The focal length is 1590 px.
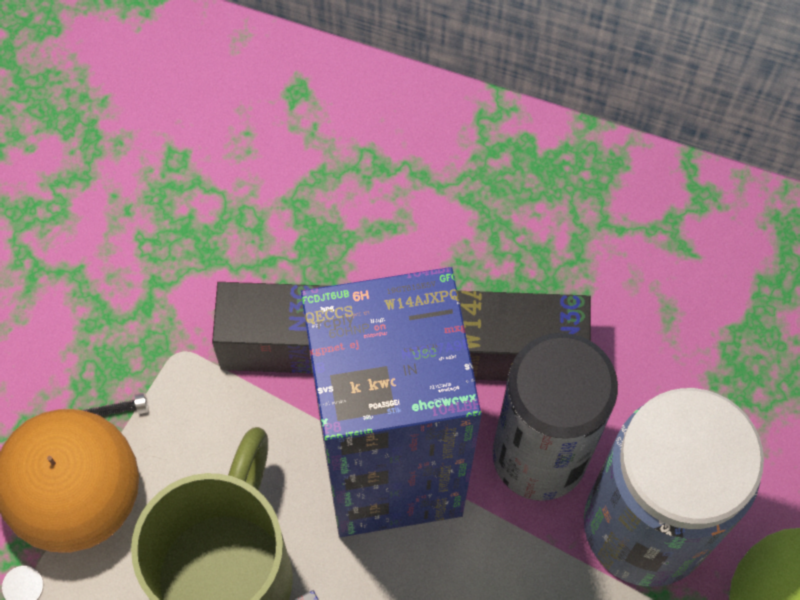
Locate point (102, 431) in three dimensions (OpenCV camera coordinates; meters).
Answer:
(-0.155, 0.069, 0.829)

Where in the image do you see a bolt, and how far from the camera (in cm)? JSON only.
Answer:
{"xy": [123, 406], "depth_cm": 88.6}

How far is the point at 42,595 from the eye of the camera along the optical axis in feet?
2.81

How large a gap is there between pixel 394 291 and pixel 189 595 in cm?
24.4

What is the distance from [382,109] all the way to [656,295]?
19.9cm

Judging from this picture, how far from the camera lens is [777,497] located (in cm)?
87.7

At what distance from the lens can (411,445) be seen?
716 mm

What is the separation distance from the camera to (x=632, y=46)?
42.73 inches

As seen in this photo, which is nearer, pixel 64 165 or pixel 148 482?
pixel 148 482

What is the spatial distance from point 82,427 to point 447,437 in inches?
8.50

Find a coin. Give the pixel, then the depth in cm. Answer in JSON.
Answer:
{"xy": [22, 584], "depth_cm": 85.6}

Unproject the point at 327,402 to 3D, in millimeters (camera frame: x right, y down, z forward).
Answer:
(-31, 44, 689)

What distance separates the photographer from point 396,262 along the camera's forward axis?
0.93 m

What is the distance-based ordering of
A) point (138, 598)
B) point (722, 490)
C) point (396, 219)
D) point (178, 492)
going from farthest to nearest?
point (396, 219)
point (138, 598)
point (178, 492)
point (722, 490)

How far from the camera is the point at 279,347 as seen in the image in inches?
33.85

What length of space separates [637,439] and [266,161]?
320 mm

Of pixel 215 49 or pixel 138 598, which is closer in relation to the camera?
pixel 138 598

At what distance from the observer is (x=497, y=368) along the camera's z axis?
879mm

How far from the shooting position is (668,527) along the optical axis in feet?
2.43
